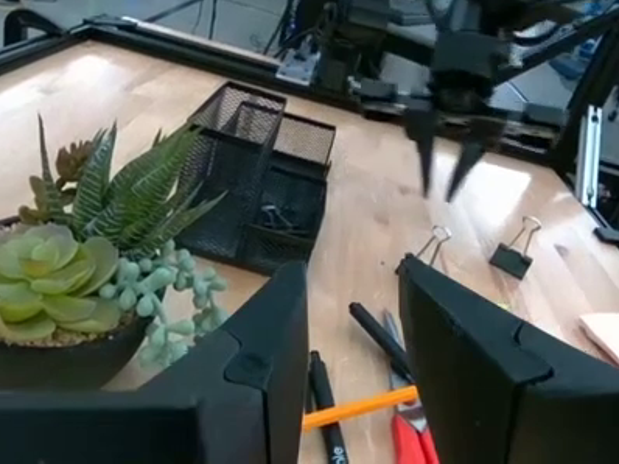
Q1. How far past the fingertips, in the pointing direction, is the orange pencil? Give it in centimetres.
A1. ~11.7 cm.

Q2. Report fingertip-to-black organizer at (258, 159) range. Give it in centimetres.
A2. ~24.6 cm.

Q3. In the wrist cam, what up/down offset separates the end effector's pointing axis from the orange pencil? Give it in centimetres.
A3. 15.0 cm down.

